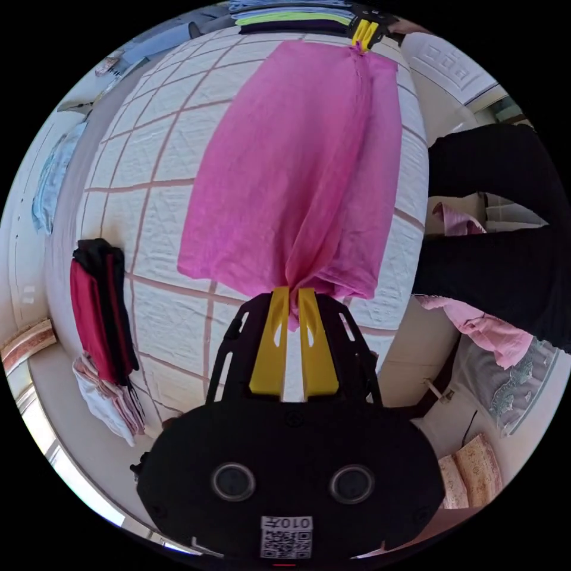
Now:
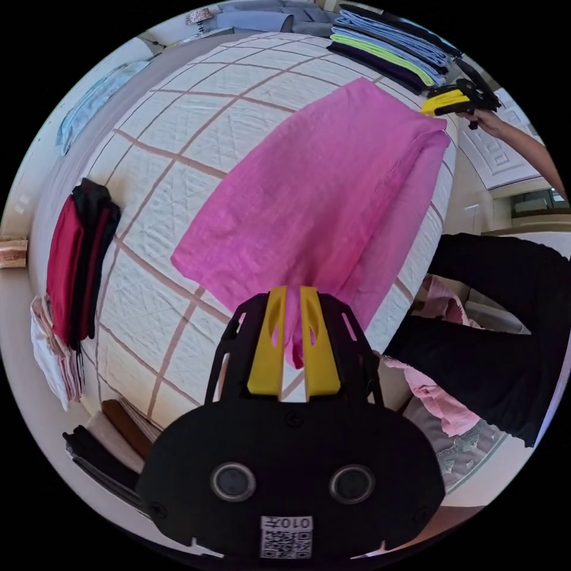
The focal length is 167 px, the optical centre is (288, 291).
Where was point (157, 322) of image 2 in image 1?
[187, 329]
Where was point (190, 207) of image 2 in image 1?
[178, 220]
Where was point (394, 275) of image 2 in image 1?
[390, 206]
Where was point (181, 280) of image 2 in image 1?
[194, 283]
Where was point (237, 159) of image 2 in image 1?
[199, 161]
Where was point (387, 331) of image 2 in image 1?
[407, 267]
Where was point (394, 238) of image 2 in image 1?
[377, 171]
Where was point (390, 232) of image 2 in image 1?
[370, 166]
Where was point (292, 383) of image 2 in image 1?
hidden
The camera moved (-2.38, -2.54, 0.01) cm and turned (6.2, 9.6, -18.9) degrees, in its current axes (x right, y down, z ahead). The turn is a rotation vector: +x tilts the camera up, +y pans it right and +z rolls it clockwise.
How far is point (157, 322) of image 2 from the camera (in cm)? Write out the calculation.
In image 1: (187, 329)
Lens distortion: too large to triangulate
Depth ≈ 22.4 cm
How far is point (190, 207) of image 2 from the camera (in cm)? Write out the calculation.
In image 1: (178, 220)
Lens distortion: too large to triangulate
Depth ≈ 20.9 cm
